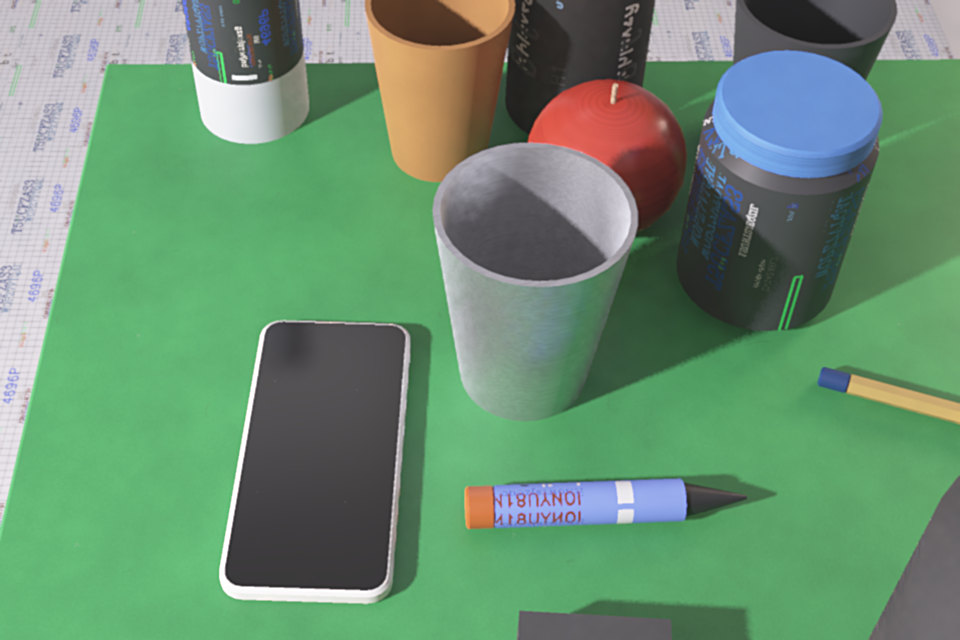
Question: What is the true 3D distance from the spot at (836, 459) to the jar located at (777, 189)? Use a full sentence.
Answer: The spot at (836, 459) and the jar located at (777, 189) are 125 millimeters apart.

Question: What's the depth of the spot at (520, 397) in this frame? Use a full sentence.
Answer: The camera sees the spot at (520, 397) at a depth of 585 millimeters.

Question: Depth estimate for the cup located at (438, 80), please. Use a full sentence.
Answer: The camera is separated from the cup located at (438, 80) by 642 millimeters.

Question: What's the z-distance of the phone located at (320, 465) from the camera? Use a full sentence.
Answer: The photo places the phone located at (320, 465) at a depth of 574 millimeters.

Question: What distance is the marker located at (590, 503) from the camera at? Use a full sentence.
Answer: The marker located at (590, 503) has a depth from the camera of 554 millimeters.

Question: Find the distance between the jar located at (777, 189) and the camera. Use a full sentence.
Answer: The camera sees the jar located at (777, 189) at a depth of 567 millimeters.

